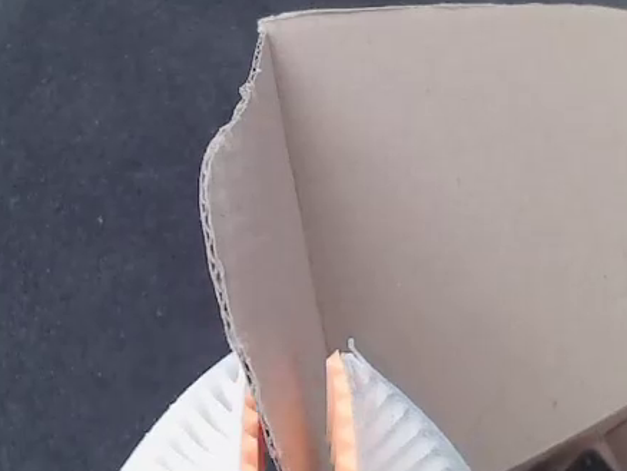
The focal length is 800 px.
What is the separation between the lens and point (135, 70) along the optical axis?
38.0cm

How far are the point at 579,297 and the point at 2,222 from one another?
229 millimetres

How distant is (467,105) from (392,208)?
0.036 meters

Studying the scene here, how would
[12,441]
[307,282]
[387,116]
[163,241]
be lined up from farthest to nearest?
1. [163,241]
2. [12,441]
3. [387,116]
4. [307,282]

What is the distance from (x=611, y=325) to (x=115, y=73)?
0.869ft

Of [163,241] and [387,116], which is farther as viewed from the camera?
[163,241]

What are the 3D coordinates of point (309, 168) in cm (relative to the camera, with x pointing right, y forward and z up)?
(-0.1, 17.7, 1.5)

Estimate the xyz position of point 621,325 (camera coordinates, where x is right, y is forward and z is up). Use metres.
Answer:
(0.096, 0.228, -0.028)

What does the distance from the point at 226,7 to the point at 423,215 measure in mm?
277

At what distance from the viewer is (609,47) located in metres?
0.230

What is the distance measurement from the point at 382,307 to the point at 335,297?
1.3cm

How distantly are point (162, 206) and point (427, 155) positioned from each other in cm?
17.3

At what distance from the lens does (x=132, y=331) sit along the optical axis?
0.300 meters

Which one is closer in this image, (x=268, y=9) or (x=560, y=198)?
(x=560, y=198)

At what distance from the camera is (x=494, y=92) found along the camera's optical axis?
0.669 ft

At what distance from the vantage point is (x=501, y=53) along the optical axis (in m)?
0.205

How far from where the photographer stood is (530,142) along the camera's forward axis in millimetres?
210

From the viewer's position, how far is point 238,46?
411 mm

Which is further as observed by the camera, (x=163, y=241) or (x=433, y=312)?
(x=163, y=241)

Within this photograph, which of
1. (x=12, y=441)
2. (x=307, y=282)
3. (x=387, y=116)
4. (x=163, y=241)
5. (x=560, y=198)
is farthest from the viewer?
(x=163, y=241)

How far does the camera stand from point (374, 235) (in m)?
0.185

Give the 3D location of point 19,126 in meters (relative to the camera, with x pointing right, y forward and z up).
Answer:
(-0.136, 0.342, 0.050)

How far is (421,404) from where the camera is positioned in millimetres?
191
